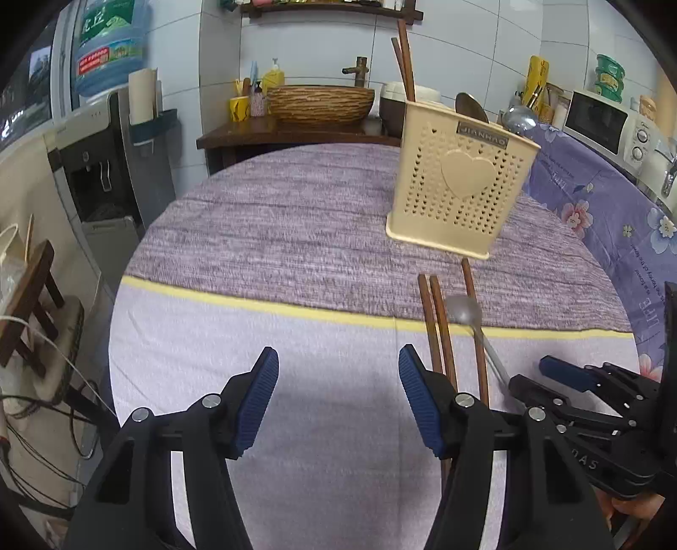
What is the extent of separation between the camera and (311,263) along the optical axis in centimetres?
25.4

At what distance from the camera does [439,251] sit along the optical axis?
0.284 metres

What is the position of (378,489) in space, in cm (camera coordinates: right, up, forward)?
(2.4, -12.3, 11.8)

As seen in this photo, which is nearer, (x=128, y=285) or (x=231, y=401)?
(x=231, y=401)

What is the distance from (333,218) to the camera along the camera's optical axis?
314mm

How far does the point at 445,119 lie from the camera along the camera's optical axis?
0.184 m

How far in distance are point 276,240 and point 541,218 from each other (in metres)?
0.509

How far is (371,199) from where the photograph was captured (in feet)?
1.182

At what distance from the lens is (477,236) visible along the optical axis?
265mm

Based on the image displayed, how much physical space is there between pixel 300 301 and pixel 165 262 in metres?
0.164

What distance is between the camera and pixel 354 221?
1.029 ft

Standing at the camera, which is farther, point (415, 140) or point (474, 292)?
point (474, 292)

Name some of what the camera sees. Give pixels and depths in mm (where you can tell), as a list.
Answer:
- cream perforated utensil holder (461, 178): 221 mm
- wooden stool (30, 296)
- floral-covered counter (601, 203)
- metal spoon (466, 313): 220 mm
- water dispenser (102, 169)
- purple cloth (296, 220): 306 mm

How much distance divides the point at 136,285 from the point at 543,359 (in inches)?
15.73

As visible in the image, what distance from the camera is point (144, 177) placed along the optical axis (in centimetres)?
62.6

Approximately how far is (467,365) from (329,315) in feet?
0.396

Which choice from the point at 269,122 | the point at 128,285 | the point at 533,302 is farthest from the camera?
the point at 269,122

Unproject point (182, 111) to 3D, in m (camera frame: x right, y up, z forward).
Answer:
(-0.542, 0.598, 0.627)
